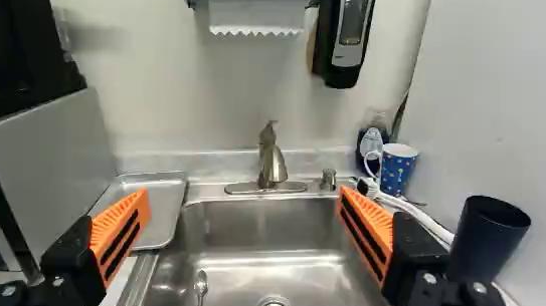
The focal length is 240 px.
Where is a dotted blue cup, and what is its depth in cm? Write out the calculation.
Position in the image: (398, 158)
Edges: (380, 185), (396, 144)
Apparent span = sqrt((396 - 380)^2 + (185 - 144)^2) = 44 px
Actual span ≈ 12.9 cm
Depth = focal length * actual span / apparent span = 240 * 12.9 / 44 = 70.4 cm
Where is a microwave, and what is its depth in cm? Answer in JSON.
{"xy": [1, 186], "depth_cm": 37.6}
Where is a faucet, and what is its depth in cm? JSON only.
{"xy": [274, 173], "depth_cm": 50.5}
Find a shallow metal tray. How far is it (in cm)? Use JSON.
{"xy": [166, 186], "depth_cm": 77.6}
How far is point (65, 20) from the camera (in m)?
0.635
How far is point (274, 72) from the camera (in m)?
0.728
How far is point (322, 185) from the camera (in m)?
0.758
